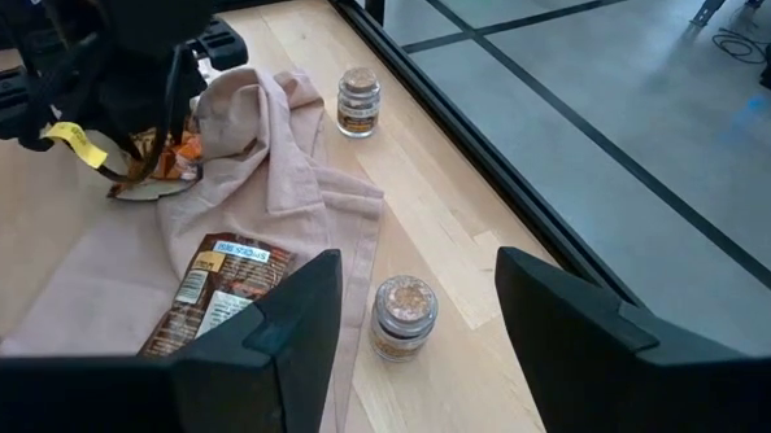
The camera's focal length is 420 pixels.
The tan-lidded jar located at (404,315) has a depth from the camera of 26 cm.
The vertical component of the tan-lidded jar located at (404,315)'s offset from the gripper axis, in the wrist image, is 10 cm down.
